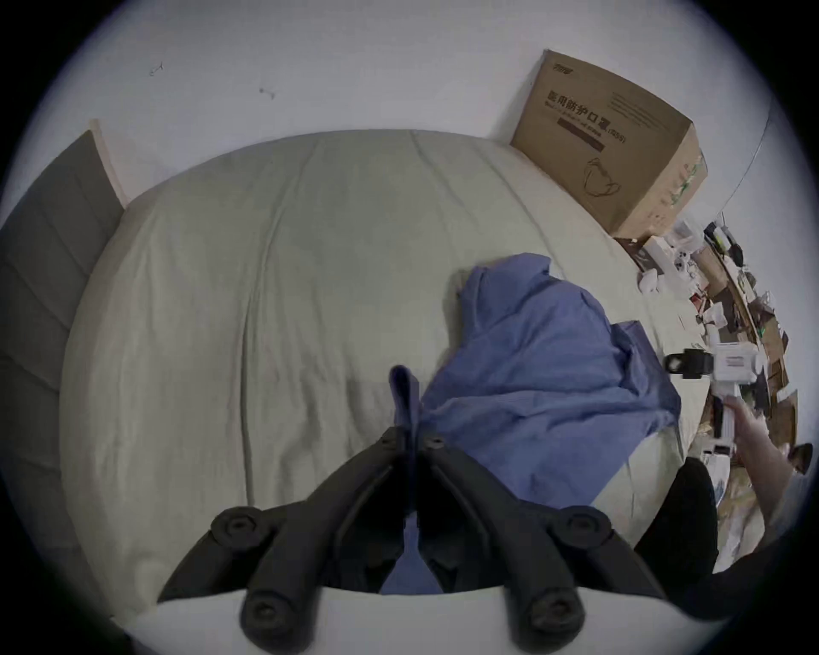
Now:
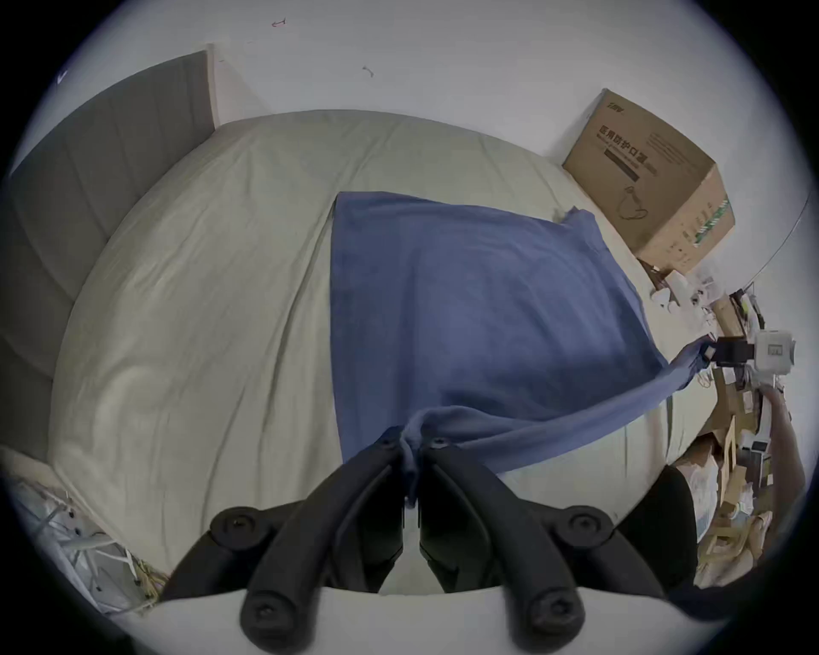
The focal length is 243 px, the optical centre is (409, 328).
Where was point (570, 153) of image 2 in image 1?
[517, 127]
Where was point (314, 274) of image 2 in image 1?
[252, 451]
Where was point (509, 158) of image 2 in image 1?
[451, 157]
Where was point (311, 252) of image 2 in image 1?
[238, 418]
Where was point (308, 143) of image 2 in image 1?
[209, 216]
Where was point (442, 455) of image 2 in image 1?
on the gripper
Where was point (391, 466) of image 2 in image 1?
on the gripper
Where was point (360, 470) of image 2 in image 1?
on the gripper
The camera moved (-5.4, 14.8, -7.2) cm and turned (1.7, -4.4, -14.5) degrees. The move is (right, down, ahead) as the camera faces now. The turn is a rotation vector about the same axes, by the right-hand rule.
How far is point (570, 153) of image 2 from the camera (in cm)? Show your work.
In image 1: (517, 127)
Lens distortion: too large to triangulate
Depth ≈ 78.4 cm
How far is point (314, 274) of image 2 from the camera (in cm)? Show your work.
In image 1: (252, 451)
Lens distortion: too large to triangulate
Depth ≈ 26.6 cm
